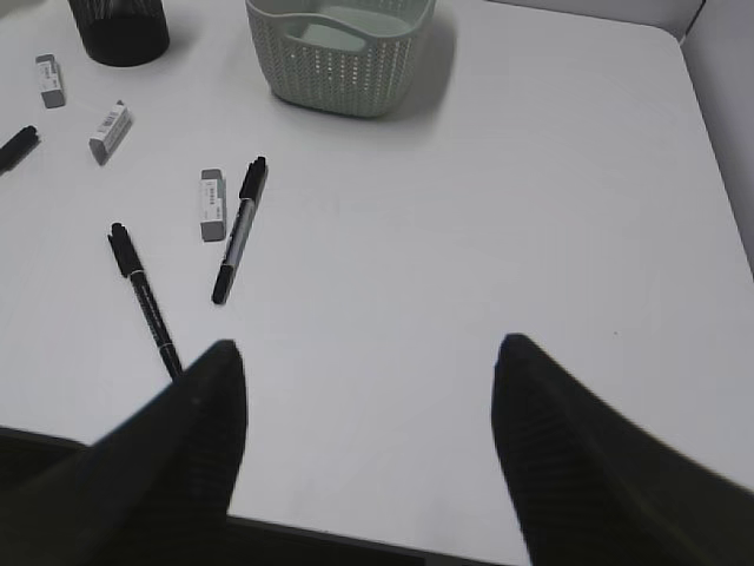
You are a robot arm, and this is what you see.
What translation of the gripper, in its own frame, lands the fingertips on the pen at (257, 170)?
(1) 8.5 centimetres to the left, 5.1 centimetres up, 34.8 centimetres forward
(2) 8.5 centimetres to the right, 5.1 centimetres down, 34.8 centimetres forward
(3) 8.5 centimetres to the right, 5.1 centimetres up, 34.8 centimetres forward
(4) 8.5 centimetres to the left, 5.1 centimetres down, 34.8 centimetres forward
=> 4
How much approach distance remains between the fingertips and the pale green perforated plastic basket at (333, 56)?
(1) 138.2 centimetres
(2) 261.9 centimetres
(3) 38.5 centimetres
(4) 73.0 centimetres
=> 3
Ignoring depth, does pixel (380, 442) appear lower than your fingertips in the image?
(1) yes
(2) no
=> 1
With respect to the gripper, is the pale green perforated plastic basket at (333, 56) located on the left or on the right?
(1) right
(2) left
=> 2
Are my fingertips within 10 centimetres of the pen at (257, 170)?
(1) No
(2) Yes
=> 1
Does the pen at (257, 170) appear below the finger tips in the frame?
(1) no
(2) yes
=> 1
